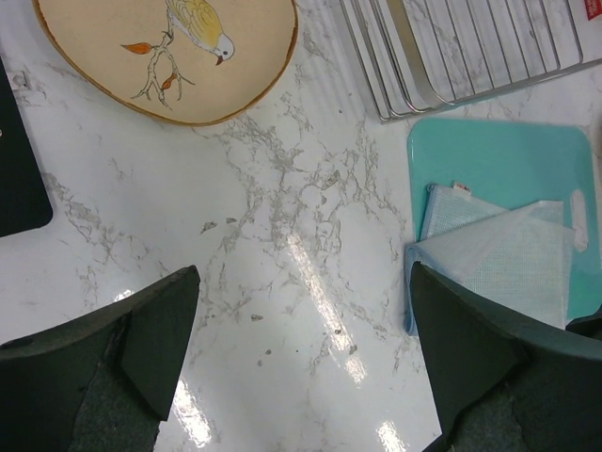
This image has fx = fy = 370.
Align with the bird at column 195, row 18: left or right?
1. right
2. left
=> 2
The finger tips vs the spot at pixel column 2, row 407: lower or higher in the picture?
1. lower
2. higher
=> 2
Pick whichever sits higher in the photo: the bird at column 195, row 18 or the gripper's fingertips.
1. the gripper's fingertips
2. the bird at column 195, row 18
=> 2
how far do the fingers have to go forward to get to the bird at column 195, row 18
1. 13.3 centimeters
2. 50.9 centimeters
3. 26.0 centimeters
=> 3
